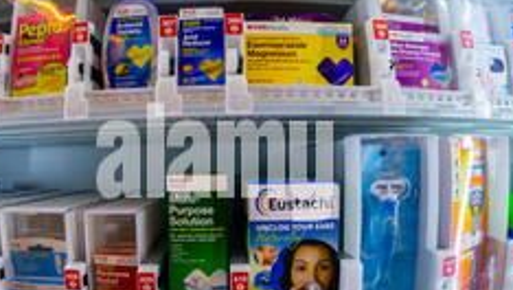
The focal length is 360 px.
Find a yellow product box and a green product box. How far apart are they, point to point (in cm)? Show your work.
Yellow product box: at (299, 53), depth ≈ 46.1 cm
Green product box: at (198, 249), depth ≈ 43.3 cm
Offset across the image ≈ 27.7 cm
Depth offset = 46.1 − 43.3 = 2.8 cm
Distance = √(offset across the image² + depth offset²) = √(27.7² + 2.8²) = 27.8 cm
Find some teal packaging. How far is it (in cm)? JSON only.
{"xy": [292, 253], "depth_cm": 42.6}
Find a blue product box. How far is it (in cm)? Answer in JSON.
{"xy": [389, 218], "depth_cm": 45.3}
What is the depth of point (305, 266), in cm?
42.7
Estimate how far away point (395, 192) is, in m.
0.449
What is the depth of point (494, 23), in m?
0.533
